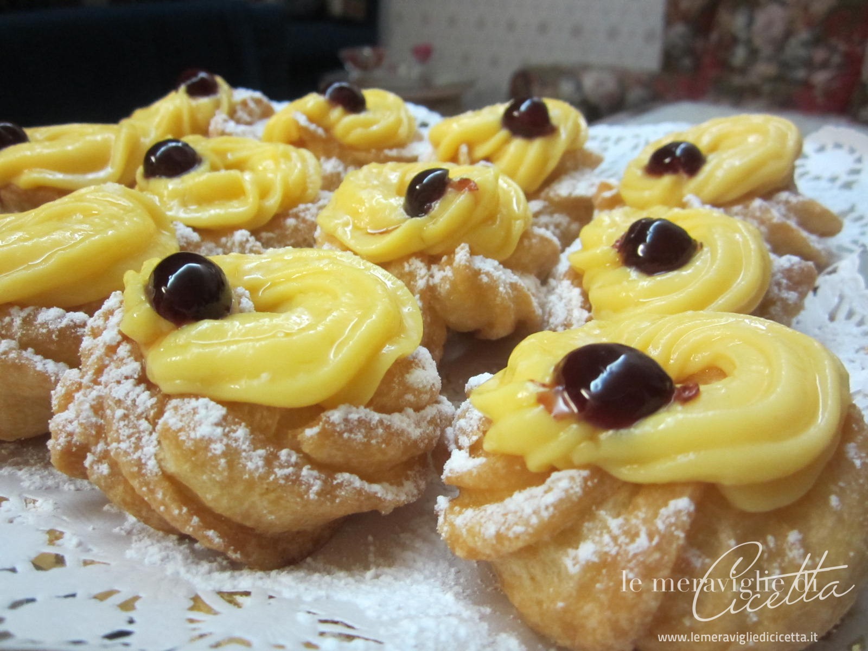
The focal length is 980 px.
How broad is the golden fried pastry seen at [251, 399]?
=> The width across the golden fried pastry seen at [251, 399] works out to 2.6 in.
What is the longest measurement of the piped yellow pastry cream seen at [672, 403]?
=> The physical length of the piped yellow pastry cream seen at [672, 403] comes to roughly 2.2 in.
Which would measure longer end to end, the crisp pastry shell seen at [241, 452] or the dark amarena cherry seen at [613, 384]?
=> When the crisp pastry shell seen at [241, 452] is compared to the dark amarena cherry seen at [613, 384], the one with the greater longest dimension is the crisp pastry shell.
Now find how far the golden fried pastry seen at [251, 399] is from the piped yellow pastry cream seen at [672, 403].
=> The direct distance between the piped yellow pastry cream seen at [672, 403] and the golden fried pastry seen at [251, 399] works out to 2.6 in.
